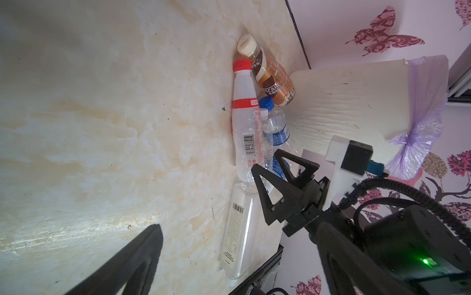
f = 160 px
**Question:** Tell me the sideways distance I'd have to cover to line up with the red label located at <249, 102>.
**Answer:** right by 2.2 cm

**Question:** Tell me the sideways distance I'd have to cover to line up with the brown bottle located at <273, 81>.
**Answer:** right by 7.4 cm

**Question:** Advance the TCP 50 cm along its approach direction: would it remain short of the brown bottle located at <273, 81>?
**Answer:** no

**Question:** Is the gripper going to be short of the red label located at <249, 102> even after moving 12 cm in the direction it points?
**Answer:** yes

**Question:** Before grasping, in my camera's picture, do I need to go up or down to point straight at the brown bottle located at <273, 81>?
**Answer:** up

